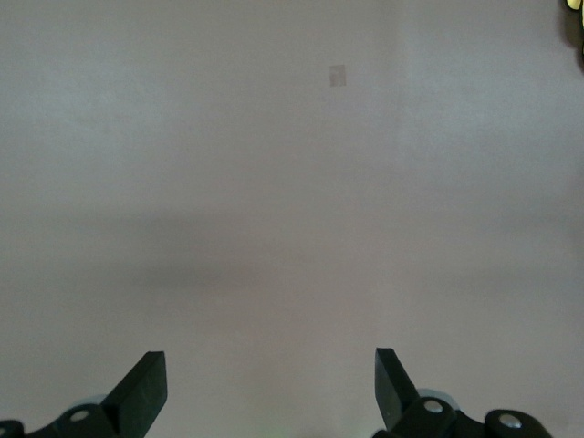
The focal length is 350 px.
Q1. Distance of pixel x=376, y=41 from the lens?
A1. 50.7 centimetres

Q2. Tell me the distance from the viewpoint to pixel x=88, y=55.
A2. 51.7 centimetres

Q3. depth of pixel x=214, y=386
A3. 61.7 centimetres

Q4. Next: pixel x=515, y=417 or pixel x=290, y=356, which is closer to the camera?
A4. Pixel x=515, y=417

Q5. How far is pixel x=341, y=374 from where the picture was taken?
A5. 60.8 centimetres

Q6. What's the distance from my viewpoint to pixel x=285, y=357?
A6. 60.4 centimetres

Q7. Roughly how far is pixel x=214, y=386 from pixel x=515, y=417 in the actual scene?
A7. 60.7 centimetres

Q8. What is the true 3D distance from pixel x=88, y=55 to pixel x=376, y=41?
A8. 42.2 centimetres

